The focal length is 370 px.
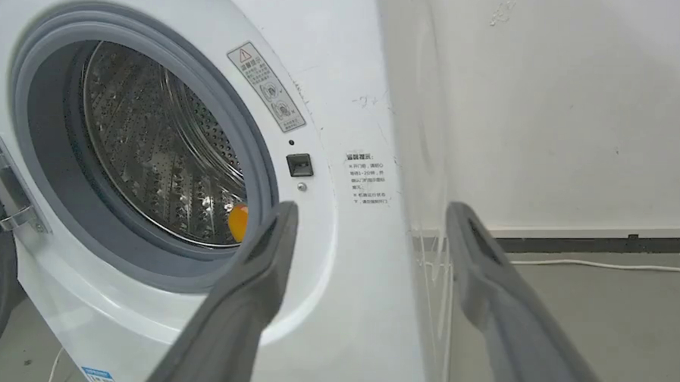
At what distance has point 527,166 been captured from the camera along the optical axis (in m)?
0.776

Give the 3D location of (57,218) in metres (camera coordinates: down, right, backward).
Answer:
(0.037, -0.374, -0.504)

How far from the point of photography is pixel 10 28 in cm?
38.1

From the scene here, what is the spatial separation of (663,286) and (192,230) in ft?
2.969

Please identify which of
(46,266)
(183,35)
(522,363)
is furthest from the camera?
(46,266)

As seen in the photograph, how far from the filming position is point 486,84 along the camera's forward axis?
728mm

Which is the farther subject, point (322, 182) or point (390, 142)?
point (322, 182)

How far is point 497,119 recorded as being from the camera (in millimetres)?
753

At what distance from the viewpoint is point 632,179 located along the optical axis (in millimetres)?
720

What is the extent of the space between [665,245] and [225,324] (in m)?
0.996

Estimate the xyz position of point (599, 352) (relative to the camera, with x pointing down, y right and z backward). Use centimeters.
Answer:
(28.3, 45.4, -61.4)

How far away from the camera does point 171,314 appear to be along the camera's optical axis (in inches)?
20.46

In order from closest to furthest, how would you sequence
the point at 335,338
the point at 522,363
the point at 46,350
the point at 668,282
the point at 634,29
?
the point at 522,363 → the point at 335,338 → the point at 634,29 → the point at 668,282 → the point at 46,350

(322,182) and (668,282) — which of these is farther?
(668,282)

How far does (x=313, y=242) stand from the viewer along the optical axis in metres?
0.379

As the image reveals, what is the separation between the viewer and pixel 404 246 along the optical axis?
1.065ft

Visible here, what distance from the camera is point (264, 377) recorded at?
488mm

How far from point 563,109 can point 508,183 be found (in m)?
0.190

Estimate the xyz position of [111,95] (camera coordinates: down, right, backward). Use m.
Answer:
(-0.140, -0.334, -0.555)

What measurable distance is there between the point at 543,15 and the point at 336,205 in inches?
23.23

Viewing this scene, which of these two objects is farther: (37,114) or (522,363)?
(37,114)

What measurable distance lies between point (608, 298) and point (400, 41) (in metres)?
0.727

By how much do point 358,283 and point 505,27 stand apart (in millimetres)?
583
